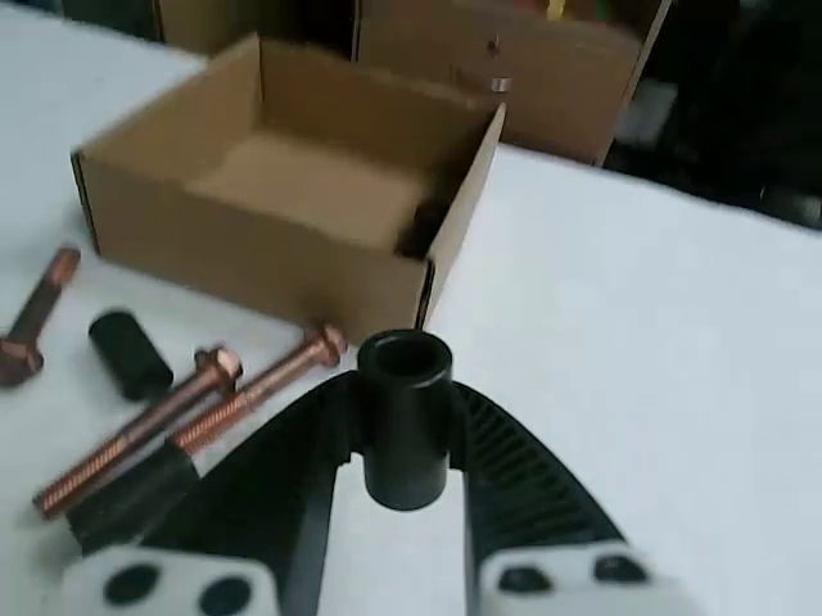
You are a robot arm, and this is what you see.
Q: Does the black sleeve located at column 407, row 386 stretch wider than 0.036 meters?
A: No
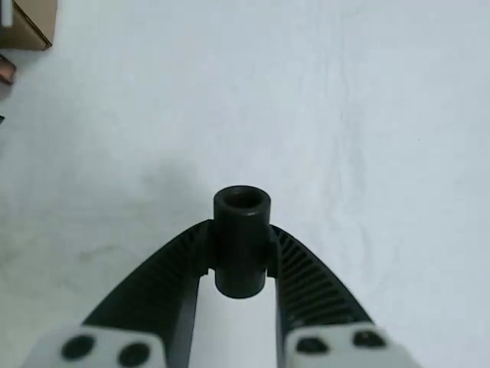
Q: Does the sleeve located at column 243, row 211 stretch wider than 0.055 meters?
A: No
